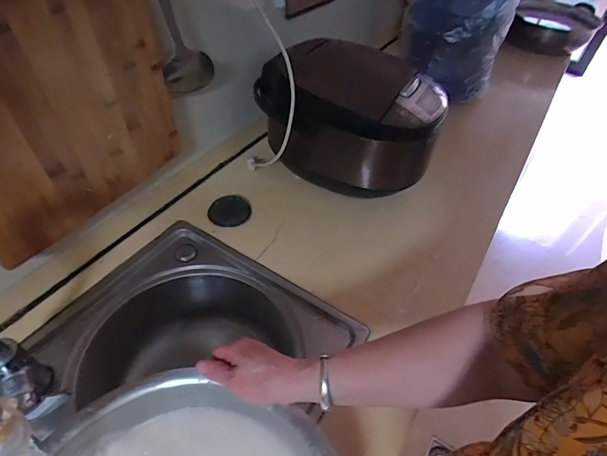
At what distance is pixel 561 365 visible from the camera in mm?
271

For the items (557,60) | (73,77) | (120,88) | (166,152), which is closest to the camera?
(73,77)

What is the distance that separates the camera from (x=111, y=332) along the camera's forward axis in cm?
65.9

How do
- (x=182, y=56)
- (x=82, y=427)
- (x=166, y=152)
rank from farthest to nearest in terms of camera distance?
(x=166, y=152)
(x=182, y=56)
(x=82, y=427)

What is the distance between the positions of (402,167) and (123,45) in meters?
0.484

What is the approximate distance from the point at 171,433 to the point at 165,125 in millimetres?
460

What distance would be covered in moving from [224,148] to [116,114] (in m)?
0.328

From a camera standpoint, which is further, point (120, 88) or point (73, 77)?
point (120, 88)

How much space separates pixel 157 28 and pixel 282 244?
0.410 m

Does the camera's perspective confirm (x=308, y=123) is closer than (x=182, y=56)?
No

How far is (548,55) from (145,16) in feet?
4.495

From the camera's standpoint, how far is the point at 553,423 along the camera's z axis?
0.224 m

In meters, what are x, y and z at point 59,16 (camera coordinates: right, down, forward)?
(-0.277, -0.241, 0.442)

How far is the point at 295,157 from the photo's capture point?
2.533 feet

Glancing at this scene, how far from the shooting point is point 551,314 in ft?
0.926

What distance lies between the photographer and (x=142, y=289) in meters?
0.677

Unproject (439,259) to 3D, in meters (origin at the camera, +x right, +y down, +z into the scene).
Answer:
(0.256, 0.060, 0.734)

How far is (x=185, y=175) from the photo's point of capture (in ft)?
2.560

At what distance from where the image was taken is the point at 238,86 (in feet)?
2.704

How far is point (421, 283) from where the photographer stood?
0.703m

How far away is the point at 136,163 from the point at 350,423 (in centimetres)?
50.2

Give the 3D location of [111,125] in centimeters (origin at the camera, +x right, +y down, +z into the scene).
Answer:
(-27.8, -14.9, 56.1)

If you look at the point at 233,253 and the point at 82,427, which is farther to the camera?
the point at 233,253
